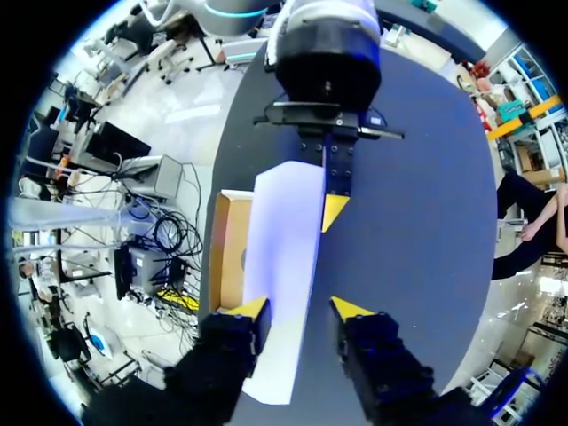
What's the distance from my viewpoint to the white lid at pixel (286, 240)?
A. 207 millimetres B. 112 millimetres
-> B.
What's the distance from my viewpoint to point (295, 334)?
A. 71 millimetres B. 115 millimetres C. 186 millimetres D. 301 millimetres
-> B.
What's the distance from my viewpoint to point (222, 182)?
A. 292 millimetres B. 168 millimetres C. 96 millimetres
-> A.
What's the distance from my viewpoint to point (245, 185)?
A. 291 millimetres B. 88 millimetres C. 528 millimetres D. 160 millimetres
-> A.
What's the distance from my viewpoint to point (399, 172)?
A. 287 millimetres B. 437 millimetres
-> A.
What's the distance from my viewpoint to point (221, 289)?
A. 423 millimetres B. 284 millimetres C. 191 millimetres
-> B.
